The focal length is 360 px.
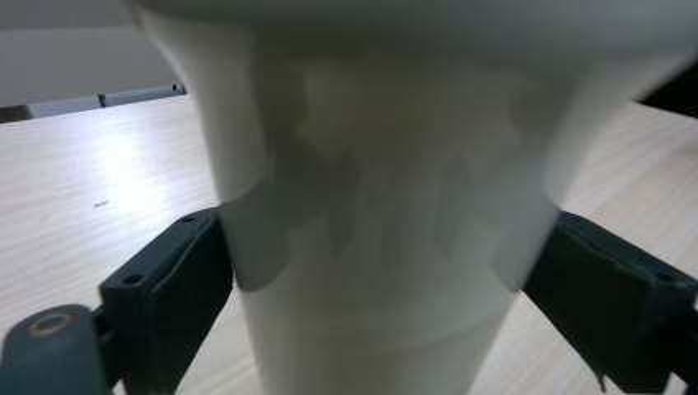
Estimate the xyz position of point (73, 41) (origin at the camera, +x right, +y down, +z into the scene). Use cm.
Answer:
(-98.2, -55.5, 126.1)

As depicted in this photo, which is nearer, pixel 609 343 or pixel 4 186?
pixel 609 343

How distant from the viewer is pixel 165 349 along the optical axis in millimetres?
68

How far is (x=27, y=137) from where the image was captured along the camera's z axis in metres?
0.331

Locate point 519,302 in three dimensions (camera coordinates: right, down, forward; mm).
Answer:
(95, 58, 199)

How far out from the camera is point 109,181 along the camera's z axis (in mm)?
275

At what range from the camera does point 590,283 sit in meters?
0.074

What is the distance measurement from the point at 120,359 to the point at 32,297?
17.2 centimetres

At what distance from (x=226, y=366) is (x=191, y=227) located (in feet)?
0.341

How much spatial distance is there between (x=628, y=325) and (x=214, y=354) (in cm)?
15.8

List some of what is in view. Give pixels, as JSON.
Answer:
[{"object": "tumbler", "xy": [379, 204]}]

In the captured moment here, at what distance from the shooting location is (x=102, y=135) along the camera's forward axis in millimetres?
342

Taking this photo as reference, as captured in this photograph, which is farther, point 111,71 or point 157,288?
point 111,71

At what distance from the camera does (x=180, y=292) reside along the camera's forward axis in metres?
0.072

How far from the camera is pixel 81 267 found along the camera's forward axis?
7.88 inches

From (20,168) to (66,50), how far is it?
132.8 centimetres

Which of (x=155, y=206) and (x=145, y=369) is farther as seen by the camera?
(x=155, y=206)

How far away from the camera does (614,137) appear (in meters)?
0.406
